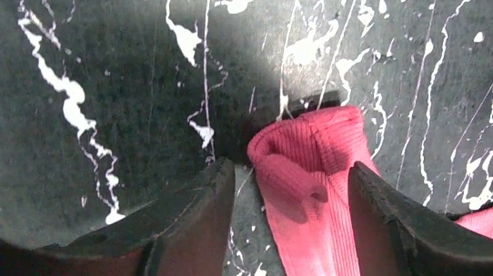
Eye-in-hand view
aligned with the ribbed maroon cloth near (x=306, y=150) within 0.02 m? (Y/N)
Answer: Y
